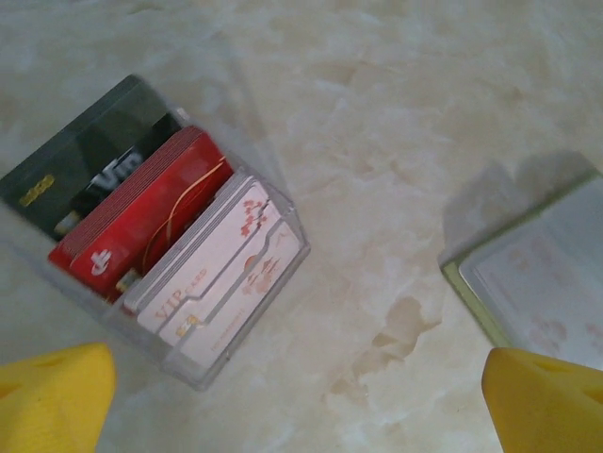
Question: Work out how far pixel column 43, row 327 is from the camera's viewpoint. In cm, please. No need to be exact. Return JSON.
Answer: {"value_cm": 20}

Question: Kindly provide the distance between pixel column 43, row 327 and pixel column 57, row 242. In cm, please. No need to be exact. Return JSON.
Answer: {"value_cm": 7}

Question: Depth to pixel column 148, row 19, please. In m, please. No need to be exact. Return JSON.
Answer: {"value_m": 0.29}

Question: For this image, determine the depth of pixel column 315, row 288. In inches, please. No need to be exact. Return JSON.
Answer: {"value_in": 9}

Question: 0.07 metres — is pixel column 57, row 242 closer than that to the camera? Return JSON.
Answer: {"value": false}

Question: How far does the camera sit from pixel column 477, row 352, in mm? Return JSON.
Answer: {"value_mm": 223}

